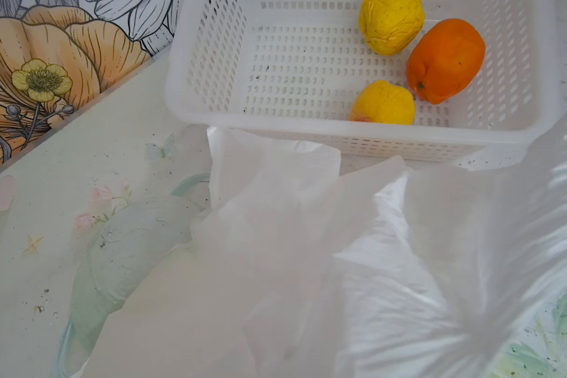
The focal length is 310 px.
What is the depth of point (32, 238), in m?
0.398
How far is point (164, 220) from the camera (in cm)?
38.4
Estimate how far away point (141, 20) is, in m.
0.438
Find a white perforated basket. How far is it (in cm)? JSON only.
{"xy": [274, 63], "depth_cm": 42.3}
